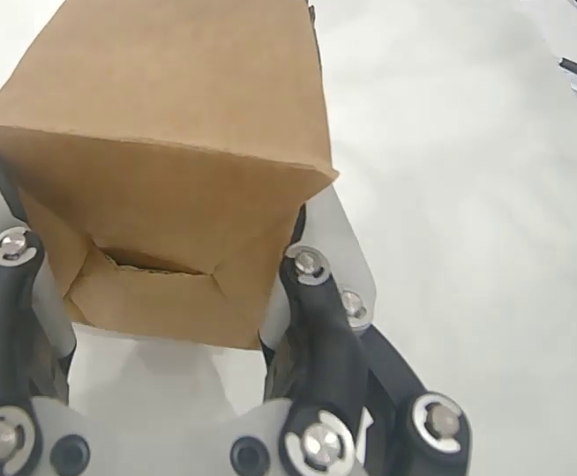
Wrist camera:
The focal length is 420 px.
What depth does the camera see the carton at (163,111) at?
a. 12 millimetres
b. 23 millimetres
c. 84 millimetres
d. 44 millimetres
c
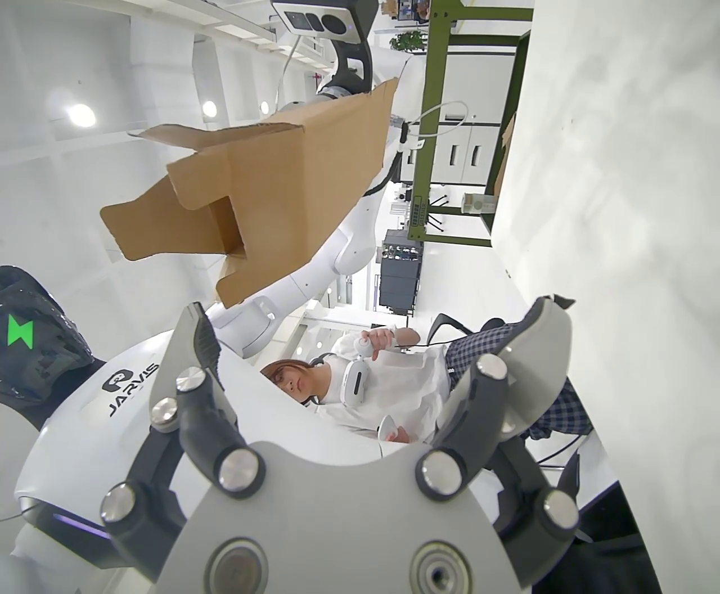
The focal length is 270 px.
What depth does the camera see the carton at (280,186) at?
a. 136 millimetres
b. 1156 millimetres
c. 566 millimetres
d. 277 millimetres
a
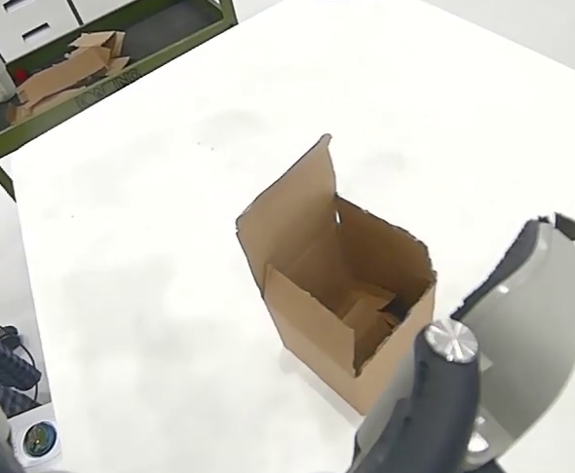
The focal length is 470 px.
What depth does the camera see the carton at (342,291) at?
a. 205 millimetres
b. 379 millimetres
b
